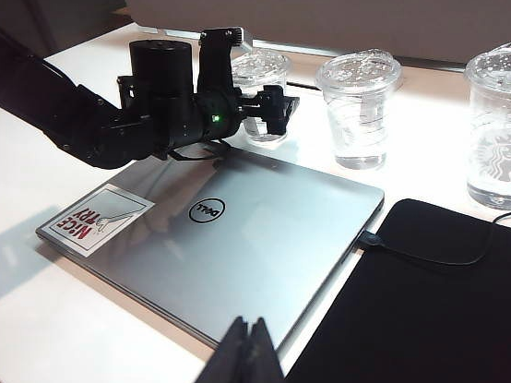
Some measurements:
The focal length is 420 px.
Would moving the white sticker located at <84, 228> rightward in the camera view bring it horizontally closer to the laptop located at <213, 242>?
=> yes
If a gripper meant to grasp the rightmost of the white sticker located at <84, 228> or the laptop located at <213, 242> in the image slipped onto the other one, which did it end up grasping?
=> the white sticker
